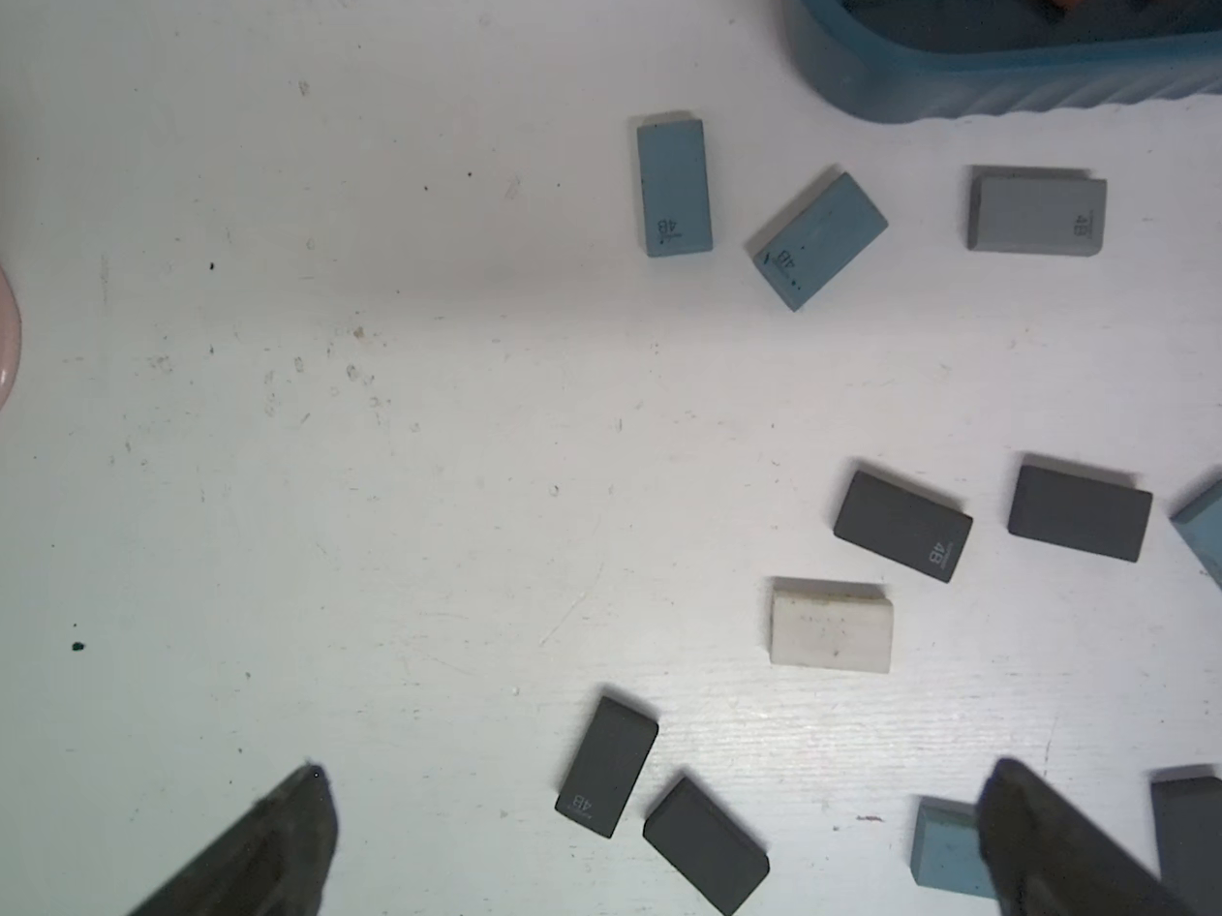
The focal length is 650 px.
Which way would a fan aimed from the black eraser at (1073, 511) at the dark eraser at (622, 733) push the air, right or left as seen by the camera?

Left

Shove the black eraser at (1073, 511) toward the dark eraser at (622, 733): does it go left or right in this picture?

Left

